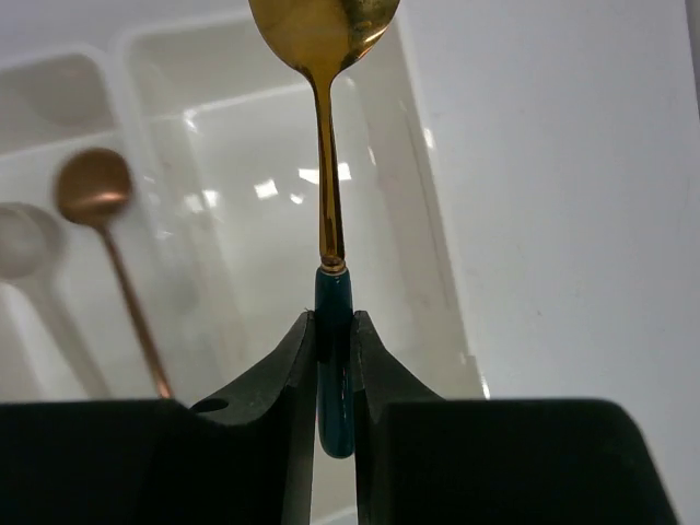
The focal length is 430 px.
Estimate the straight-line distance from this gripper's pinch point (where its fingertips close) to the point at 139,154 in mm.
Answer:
127

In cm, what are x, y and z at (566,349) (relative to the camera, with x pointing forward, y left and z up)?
(35.2, -17.5, -6.9)

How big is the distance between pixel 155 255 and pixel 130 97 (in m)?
0.118

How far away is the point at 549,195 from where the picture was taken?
0.338 m

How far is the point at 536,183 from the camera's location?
33.5 centimetres

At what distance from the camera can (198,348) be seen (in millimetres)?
298

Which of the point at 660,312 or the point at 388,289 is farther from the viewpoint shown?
the point at 660,312

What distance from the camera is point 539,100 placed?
330 mm

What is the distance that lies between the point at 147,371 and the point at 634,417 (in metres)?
0.396

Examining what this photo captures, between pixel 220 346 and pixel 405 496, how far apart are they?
0.946ft

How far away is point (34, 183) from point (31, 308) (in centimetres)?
8.2

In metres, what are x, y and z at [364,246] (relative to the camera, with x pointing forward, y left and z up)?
(0.313, -0.009, 0.014)

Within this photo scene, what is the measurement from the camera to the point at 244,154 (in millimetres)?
294

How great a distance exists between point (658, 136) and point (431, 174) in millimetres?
251

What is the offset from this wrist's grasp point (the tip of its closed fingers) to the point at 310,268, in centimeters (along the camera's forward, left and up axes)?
(16.0, 2.5, 1.7)

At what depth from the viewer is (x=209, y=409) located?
0.230 ft

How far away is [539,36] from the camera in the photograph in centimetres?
32.6

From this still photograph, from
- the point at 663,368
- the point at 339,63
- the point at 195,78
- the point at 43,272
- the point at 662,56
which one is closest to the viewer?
the point at 339,63

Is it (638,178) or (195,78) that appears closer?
(195,78)

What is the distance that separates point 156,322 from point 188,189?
0.093 m

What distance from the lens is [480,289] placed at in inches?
13.21

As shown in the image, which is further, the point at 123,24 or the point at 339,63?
the point at 123,24

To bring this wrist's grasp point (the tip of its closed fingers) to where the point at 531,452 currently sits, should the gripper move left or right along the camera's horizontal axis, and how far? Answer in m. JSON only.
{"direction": "right", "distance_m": 0.018}

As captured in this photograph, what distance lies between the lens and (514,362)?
34.6 cm

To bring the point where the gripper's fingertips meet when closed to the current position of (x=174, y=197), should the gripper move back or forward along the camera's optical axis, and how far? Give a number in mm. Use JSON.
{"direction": "forward", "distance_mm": 73}

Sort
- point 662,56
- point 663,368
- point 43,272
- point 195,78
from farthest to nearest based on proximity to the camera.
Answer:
point 663,368 → point 662,56 → point 43,272 → point 195,78

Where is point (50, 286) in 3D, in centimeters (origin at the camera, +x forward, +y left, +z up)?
(27.9, 19.7, -1.3)
